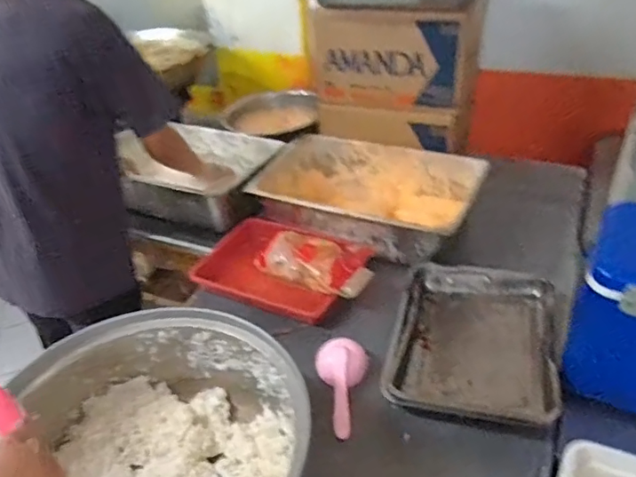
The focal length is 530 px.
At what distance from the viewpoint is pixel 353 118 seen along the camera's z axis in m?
1.426

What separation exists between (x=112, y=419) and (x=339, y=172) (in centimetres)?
91.4

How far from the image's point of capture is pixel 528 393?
865 millimetres

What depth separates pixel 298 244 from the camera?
125.5 centimetres

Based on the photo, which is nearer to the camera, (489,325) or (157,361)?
(157,361)

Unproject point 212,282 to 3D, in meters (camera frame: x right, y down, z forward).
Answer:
(-0.242, 0.104, 1.207)

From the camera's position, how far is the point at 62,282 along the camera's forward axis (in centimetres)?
118.5

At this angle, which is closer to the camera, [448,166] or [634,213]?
[634,213]

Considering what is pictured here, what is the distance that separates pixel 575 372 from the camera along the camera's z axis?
0.905 m

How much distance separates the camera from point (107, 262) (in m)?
1.251

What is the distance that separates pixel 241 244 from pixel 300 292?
230 mm

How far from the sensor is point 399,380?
0.932 meters

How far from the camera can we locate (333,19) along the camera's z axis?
4.387 feet

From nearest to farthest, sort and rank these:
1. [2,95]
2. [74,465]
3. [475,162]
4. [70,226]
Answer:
[74,465] < [2,95] < [70,226] < [475,162]

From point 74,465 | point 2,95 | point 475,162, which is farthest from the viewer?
point 475,162

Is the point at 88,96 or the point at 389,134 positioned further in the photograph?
the point at 389,134

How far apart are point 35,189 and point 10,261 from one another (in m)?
0.170

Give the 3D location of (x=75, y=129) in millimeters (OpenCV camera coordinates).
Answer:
(-507, -224, 1130)

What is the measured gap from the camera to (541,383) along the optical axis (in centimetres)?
88.1

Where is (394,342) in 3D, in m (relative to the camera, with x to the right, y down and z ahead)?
(0.144, 0.197, 0.979)

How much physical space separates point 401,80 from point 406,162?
20.7cm

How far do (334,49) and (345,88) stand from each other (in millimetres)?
94

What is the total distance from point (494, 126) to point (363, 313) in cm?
93.8
